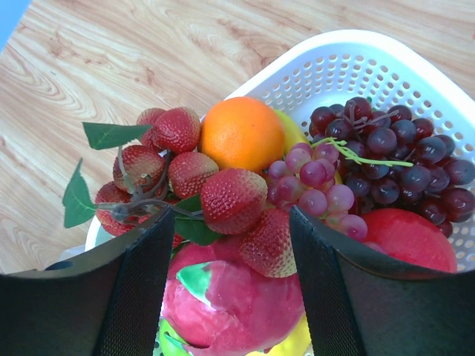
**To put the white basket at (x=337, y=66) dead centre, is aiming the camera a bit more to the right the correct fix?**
yes

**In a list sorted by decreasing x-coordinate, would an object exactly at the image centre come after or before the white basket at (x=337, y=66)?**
after

